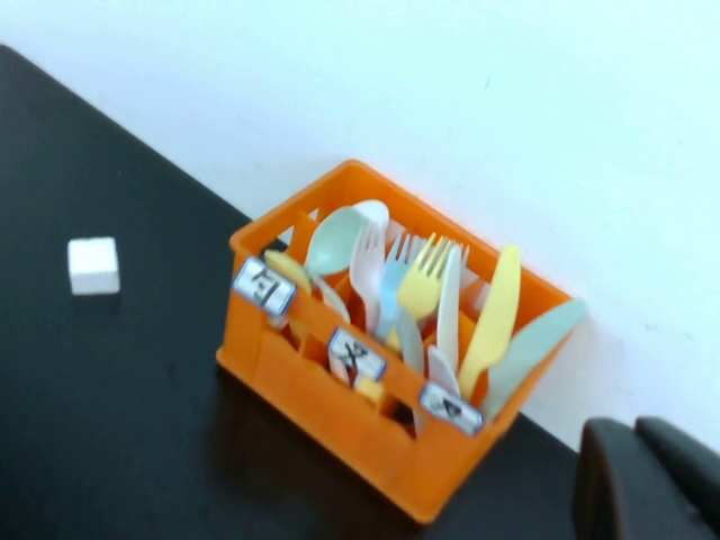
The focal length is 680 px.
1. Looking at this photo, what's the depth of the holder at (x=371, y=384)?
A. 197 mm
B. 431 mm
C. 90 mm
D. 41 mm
B.
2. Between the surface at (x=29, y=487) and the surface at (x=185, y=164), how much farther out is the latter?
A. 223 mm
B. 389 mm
A.
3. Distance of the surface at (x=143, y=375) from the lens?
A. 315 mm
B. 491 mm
B.
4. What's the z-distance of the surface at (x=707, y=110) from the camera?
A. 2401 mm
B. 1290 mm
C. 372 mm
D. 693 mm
C.
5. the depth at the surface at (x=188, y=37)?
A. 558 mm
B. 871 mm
A.
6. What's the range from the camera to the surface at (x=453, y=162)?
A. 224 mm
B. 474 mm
B.
